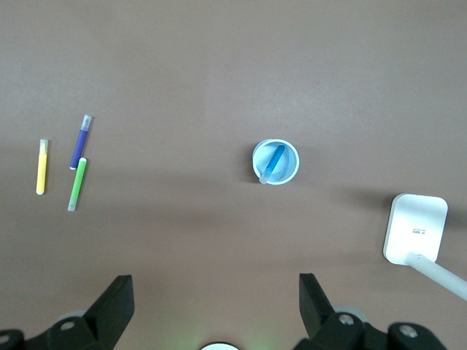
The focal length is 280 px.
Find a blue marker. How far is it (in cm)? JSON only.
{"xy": [83, 133], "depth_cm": 64.1}
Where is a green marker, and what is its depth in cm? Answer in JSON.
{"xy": [82, 164], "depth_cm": 65.1}
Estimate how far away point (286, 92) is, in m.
0.628
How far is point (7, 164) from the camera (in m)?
0.670
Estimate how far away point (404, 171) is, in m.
0.644
